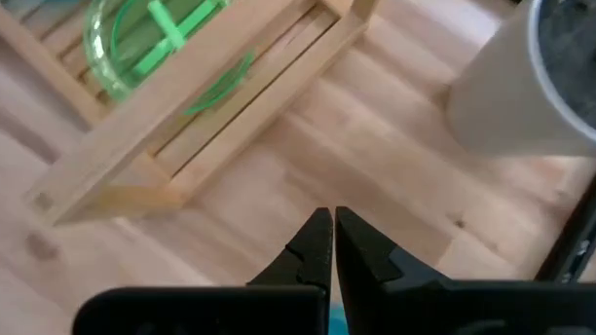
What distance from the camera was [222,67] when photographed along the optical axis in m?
0.146

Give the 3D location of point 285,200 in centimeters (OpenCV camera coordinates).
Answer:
(-1.1, 3.1, 30.3)

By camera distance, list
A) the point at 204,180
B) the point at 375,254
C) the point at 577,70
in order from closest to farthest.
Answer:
the point at 375,254 → the point at 577,70 → the point at 204,180

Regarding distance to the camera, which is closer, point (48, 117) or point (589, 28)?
point (589, 28)

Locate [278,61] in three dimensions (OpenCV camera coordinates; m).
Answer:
(-0.020, -0.104, 0.311)

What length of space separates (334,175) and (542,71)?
0.178 metres

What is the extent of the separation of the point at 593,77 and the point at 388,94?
6.15 inches

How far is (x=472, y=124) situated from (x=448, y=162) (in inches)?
2.05

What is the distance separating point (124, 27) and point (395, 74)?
0.894ft

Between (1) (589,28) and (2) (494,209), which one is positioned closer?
(1) (589,28)

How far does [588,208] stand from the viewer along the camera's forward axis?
11.77 inches

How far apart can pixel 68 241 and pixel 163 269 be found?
0.092 metres

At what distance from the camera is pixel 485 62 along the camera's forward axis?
23.6cm

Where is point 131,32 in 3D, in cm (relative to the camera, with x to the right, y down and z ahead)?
(-16.2, -13.2, 30.7)

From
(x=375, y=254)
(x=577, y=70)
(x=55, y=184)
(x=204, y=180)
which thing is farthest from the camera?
(x=204, y=180)

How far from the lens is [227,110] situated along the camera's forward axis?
30.6cm

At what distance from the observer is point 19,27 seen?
0.966ft

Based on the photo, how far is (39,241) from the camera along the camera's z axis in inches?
11.52

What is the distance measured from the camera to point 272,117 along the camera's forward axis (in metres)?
0.308

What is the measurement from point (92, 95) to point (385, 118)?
28.1 cm

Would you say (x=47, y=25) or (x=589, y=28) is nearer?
(x=589, y=28)

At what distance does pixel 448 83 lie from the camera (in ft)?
1.043

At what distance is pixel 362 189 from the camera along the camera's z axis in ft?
1.003
